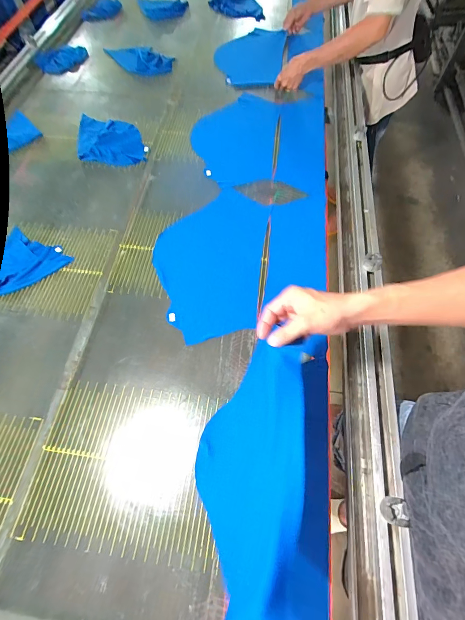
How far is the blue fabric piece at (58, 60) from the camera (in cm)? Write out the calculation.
Edges: (37, 66), (88, 53)
Physical size ≈ 22.5 cm
Size in pixels = √((88 - 37)² + (66 - 53)²) = 53 px
Focal length ≈ 310 px
Depth = focal length · physical size / size in pixels = 310 · 22.5 / 53 = 131.6 cm
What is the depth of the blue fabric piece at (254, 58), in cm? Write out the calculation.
Edges: (213, 58), (283, 58)
Physical size ≈ 30.8 cm
Size in pixels = 283 - 213 = 70 px
Depth = focal length · physical size / size in pixels = 310 · 30.8 / 70 = 136.4 cm
